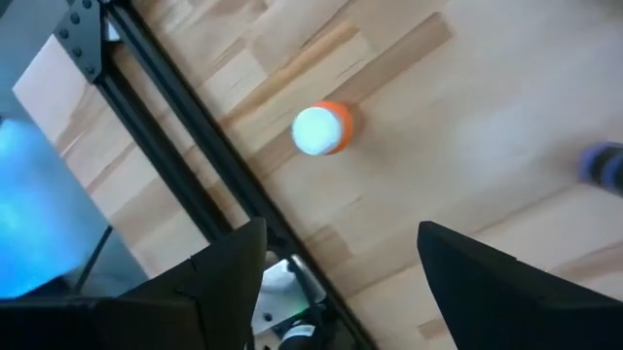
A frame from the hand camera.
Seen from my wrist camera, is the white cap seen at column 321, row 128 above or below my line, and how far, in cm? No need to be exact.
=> up: 2
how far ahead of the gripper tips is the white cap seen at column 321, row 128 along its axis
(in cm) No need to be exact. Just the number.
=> 7
